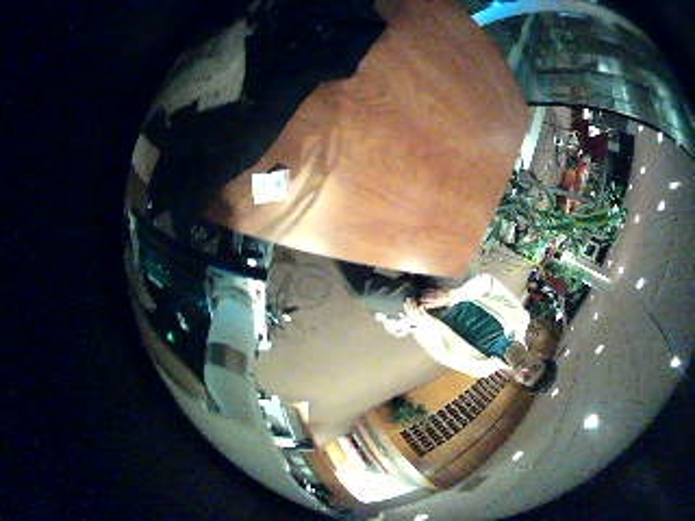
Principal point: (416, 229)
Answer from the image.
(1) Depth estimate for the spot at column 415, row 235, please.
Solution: It's 315 mm away.
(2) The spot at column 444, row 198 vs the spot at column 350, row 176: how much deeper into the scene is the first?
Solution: Just about 111 mm.
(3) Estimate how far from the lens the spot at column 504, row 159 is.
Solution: 398 mm, roughly.
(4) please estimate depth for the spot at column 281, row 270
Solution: About 823 mm from the camera.
